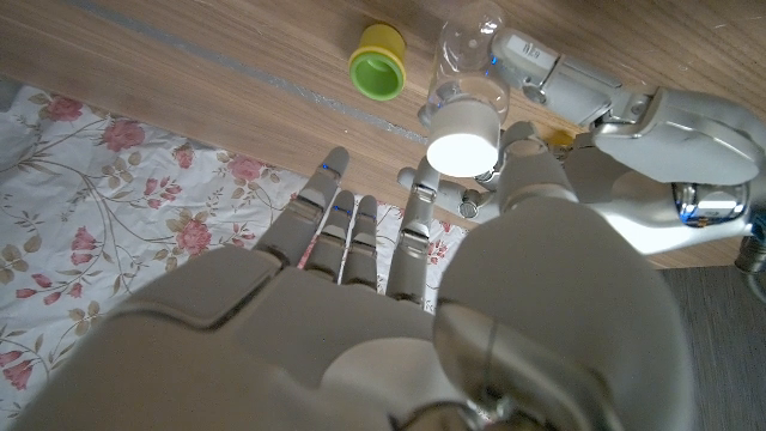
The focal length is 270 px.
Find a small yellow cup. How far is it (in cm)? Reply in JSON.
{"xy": [376, 61], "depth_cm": 24.5}
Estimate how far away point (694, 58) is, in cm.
21.7
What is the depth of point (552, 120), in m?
0.304
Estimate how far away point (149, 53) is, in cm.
32.0
